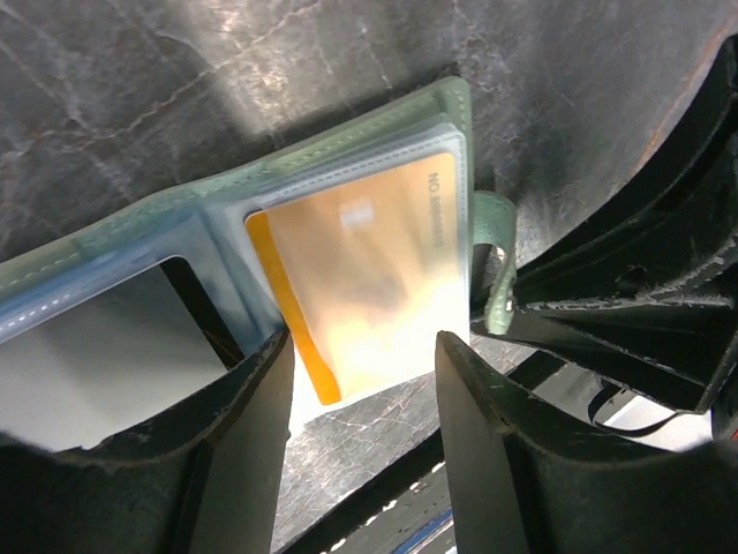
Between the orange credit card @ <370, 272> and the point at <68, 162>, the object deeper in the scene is the orange credit card @ <370, 272>.
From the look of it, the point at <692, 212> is 10.5 cm from the camera.
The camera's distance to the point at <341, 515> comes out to 25.3 cm.
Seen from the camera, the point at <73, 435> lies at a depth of 13.0 cm.
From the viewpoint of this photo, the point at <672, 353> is 14.5 cm away.
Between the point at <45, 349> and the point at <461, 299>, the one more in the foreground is the point at <45, 349>.
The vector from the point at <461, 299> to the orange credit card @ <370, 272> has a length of 3.8 cm.
